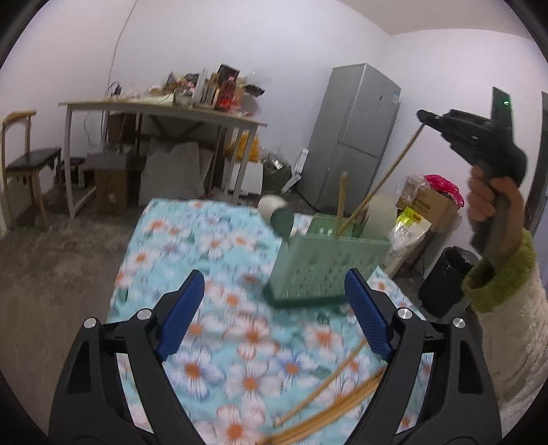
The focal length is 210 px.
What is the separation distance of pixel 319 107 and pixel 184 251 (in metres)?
2.414

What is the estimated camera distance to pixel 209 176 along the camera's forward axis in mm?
1653

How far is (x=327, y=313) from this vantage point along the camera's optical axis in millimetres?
323

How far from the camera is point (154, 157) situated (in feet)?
3.906

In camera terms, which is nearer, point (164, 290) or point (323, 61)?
point (164, 290)

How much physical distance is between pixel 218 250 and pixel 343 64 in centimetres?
269.5

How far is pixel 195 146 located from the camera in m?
1.447

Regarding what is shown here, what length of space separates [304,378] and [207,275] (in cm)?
20.9

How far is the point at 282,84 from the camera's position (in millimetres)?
1991

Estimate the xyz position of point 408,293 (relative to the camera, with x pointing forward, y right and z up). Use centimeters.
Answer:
(129.0, 101.1, -57.0)

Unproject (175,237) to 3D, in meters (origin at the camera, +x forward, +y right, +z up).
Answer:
(0.371, -0.191, -0.038)

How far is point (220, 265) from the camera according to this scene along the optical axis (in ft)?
1.112

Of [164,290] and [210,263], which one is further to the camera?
[210,263]

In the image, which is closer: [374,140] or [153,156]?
[153,156]

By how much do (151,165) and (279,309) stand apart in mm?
1306

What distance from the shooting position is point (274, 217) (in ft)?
0.892

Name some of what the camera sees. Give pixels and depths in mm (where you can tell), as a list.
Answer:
- cardboard box (432, 202): 1281 mm
- green-and-white ladle (279, 214): 271 mm
- chair (24, 164)
- grey fridge (353, 137): 1866 mm
- cluttered table (164, 110): 797 mm
- wooden chopstick (384, 178)

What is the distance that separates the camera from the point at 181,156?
1.377 meters
